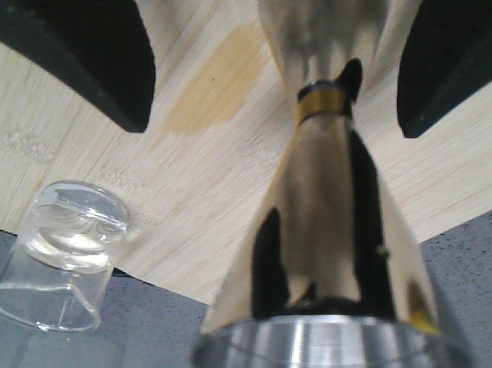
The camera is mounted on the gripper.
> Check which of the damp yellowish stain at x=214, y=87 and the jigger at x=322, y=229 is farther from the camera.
the damp yellowish stain
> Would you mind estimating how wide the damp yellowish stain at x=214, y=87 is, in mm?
roughly 21 millimetres
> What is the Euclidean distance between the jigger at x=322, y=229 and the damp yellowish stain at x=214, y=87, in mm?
roughly 114 millimetres
